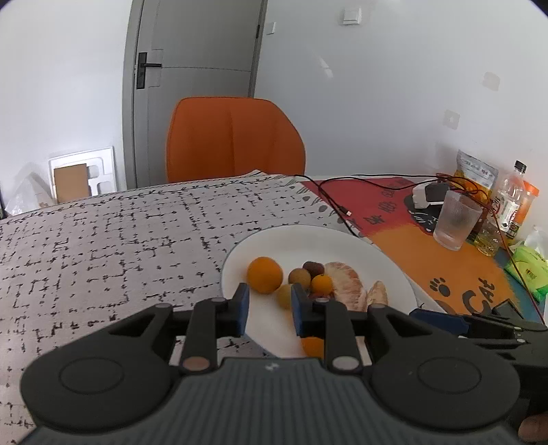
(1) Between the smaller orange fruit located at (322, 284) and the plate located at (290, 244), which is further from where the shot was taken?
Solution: I'd go with the plate.
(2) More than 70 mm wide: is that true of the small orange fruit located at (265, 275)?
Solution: No
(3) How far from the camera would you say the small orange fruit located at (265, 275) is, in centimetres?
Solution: Somewhere near 25.0 cm.
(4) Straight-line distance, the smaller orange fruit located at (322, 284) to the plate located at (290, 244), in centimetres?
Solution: Around 7.3 cm, point to point.
